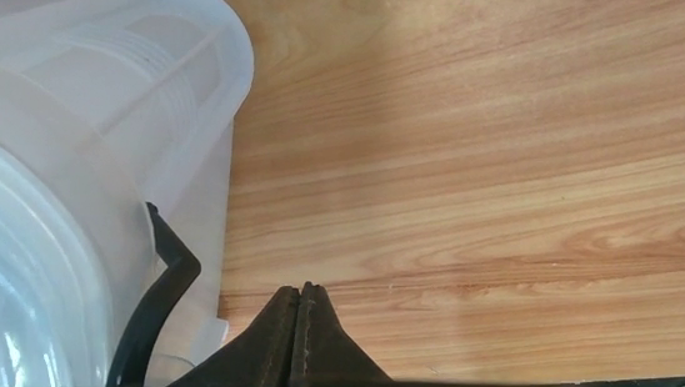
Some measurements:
What's the length of the vector from the point at (x=335, y=176) to the point at (x=313, y=111)? Answer in inches. -> That's roughly 1 inch.
What's the length of the vector from the point at (x=643, y=377) to the point at (x=436, y=122)? Answer in inches. -> That's roughly 6 inches.
What's the length of the vector from the point at (x=426, y=31) to the point at (x=480, y=180)? Answer in inches. -> That's roughly 2 inches.
The point at (x=494, y=261) is how far from the camera? Answer in inches. -> Roughly 8 inches from the viewpoint.
How far does the point at (x=335, y=176) lie from the point of view of this shot? Answer in inches. -> Roughly 8 inches from the viewpoint.
distance from camera to the point at (x=426, y=31)? Answer in inches. -> 7 inches or so.
Is the point at (x=313, y=111) or is the point at (x=643, y=377) the farther one from the camera? -> The point at (x=643, y=377), it's more distant.
How far is the point at (x=436, y=122) from where the picture was taken? Answer in inches. -> I'd say 7 inches.
